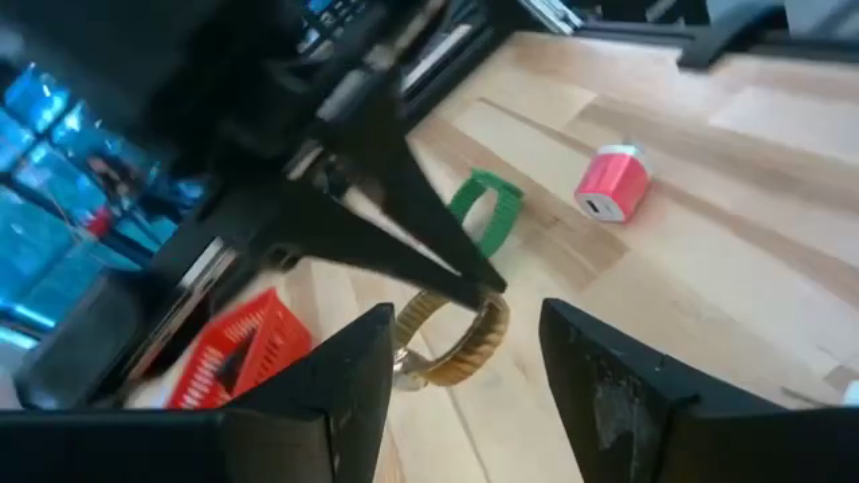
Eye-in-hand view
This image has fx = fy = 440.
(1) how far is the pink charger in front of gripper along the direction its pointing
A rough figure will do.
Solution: The pink charger: 14 cm.
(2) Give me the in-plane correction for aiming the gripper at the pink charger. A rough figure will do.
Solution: Adjust 9 cm right and 1 cm up.
